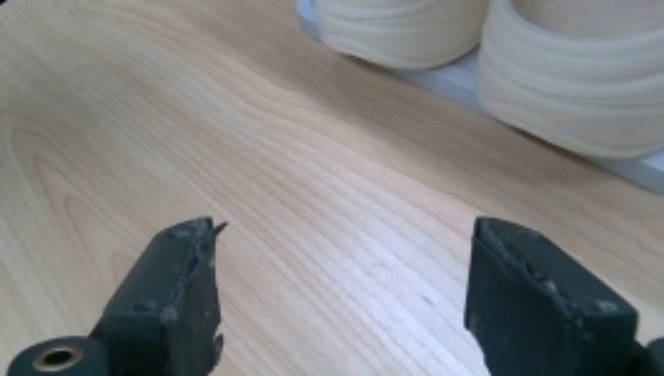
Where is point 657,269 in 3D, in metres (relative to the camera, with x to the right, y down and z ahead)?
(0.117, 0.030, 0.200)

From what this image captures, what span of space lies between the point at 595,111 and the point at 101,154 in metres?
0.251

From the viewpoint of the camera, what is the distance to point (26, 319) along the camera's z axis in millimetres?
248

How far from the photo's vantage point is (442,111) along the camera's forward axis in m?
0.271

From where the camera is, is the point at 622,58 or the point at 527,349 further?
the point at 622,58

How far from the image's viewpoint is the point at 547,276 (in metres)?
0.077

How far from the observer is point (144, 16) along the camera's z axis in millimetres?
391

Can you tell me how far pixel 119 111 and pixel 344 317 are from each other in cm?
20.3

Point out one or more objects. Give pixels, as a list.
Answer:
- clogs (547, 16)

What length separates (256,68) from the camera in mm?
324

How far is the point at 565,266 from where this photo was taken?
3.15 inches

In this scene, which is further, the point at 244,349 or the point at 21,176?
the point at 21,176

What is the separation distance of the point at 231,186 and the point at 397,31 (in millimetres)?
107

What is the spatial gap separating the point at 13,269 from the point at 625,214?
11.21 inches

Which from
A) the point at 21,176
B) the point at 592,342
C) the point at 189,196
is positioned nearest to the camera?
the point at 592,342

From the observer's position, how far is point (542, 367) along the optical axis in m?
0.075

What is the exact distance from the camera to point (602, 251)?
20.9 centimetres

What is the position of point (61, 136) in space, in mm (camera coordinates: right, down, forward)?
(-167, -32, 329)
